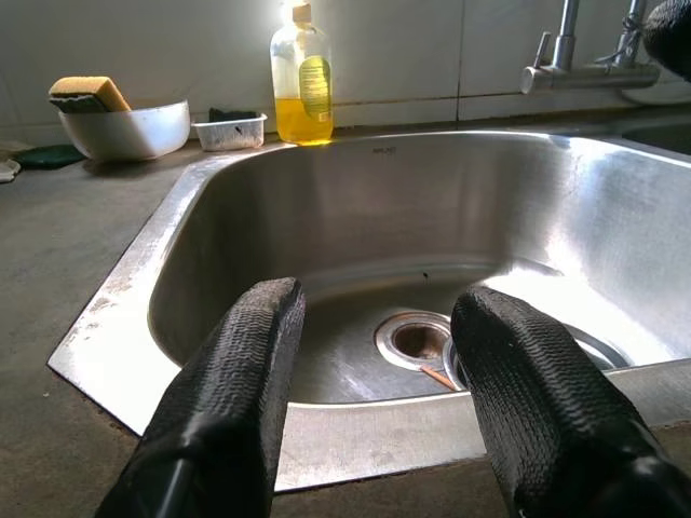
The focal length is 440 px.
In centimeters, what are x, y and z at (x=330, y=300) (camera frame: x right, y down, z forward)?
(-2.2, 5.5, 55.2)

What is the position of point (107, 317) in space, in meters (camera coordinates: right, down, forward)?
(-0.105, 0.027, 0.191)

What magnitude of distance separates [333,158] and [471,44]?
241mm

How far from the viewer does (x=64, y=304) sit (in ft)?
0.672

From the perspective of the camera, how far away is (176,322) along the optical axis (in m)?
0.227

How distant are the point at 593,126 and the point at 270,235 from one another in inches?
16.56

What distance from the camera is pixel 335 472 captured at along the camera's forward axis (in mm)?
115

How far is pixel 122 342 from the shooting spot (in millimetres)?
174

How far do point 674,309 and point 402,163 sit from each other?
0.323m

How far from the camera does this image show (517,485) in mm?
70

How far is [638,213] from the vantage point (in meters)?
0.434

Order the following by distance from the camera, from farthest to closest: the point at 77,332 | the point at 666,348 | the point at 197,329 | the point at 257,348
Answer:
the point at 666,348
the point at 197,329
the point at 77,332
the point at 257,348

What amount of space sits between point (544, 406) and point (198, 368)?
2.03 inches

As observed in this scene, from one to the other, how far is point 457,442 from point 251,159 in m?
0.415

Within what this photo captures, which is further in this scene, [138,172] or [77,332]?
[138,172]

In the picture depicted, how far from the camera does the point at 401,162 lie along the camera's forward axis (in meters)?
0.554

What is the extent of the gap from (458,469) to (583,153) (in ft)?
1.547

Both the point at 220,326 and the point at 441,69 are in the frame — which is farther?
the point at 441,69

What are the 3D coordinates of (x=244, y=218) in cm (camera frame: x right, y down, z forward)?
(-10.9, -4.0, 46.4)

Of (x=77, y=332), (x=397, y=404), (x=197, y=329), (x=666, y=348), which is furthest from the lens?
(x=666, y=348)

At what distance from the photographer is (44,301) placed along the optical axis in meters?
0.209

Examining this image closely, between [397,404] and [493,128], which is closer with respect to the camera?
[397,404]

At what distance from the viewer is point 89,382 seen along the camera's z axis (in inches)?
6.03
